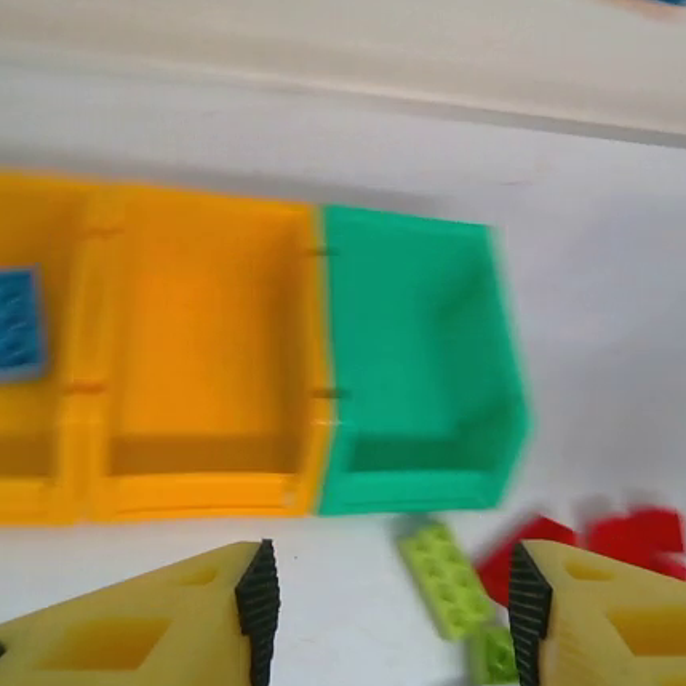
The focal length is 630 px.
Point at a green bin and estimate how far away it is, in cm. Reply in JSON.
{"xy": [421, 357], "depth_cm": 45.4}
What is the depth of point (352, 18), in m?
0.488
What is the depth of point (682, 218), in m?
0.622
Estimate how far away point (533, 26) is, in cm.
52.5
